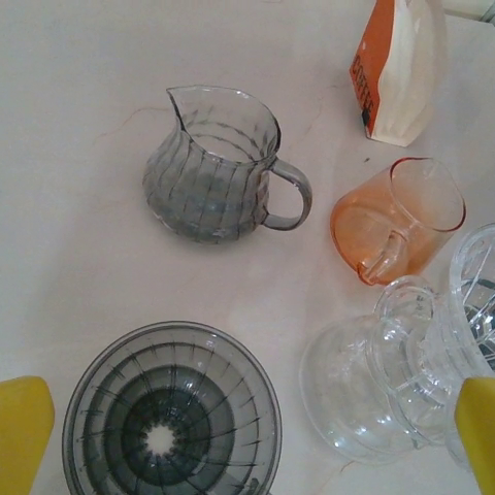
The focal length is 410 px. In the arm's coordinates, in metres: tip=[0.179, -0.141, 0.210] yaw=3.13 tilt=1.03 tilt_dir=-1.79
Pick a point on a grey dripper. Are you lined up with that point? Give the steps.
Grey dripper: at (171, 413)
Spot straight below the gripper: (156, 457)
Error right in the picture ≈ 0.006 m
Error up in the picture ≈ 0.025 m
Picture right, in the arm's axes = (cos(yaw), sin(yaw)) = (cos(3.13), sin(3.13)) = (-1.000, 0.012)
Picture up, in the arm's axes = (-sin(yaw), cos(yaw)) = (-0.012, -1.000)
Move = error right × picture right + error up × picture up = 0.006 × (-1.000, 0.012) + 0.025 × (-0.012, -1.000) = (-0.006, -0.025) m
New position = tip + move = (0.179, -0.141) + (-0.006, -0.025) = (0.173, -0.166) m
Distance to move = √((-0.006)² + (-0.025)²) = 0.026 m
Lined up (within 0.02 m)? 0.026 ≥ 0.02, so no
